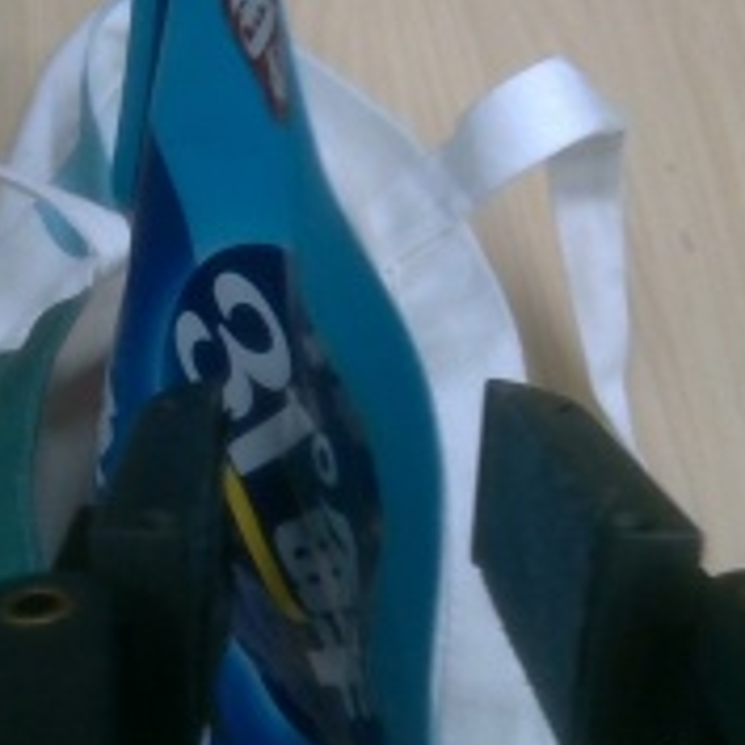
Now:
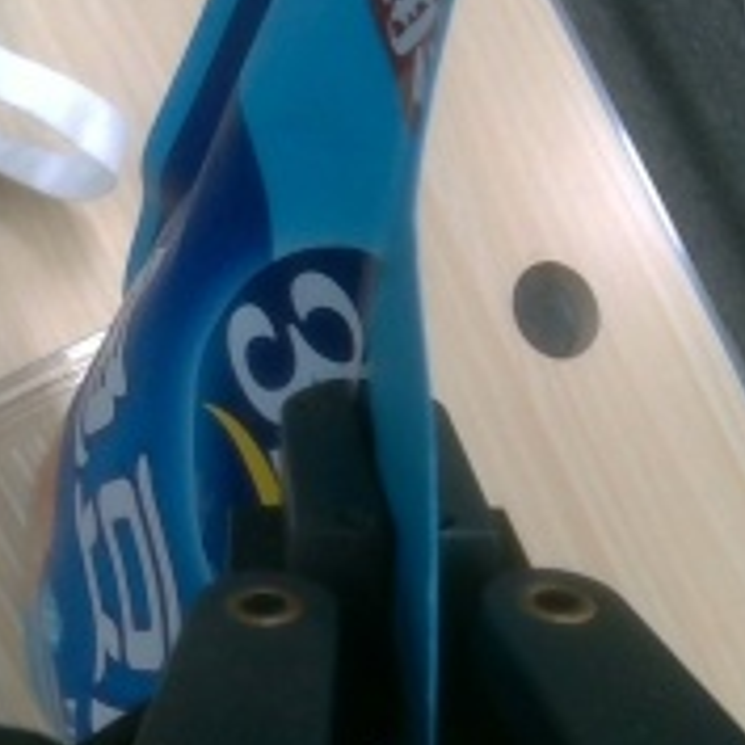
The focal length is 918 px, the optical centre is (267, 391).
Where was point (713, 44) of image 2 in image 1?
out of view
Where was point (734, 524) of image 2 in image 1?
out of view
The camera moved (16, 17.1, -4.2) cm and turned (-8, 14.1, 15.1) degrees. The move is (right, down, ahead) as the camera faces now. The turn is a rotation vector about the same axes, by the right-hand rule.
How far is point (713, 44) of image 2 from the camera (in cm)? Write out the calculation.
In image 1: out of view, so can't triangulate
Estimated depth ≈ 143.6 cm
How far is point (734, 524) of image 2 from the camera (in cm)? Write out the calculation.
In image 1: out of view, so can't triangulate
Estimated depth ≈ 46.1 cm
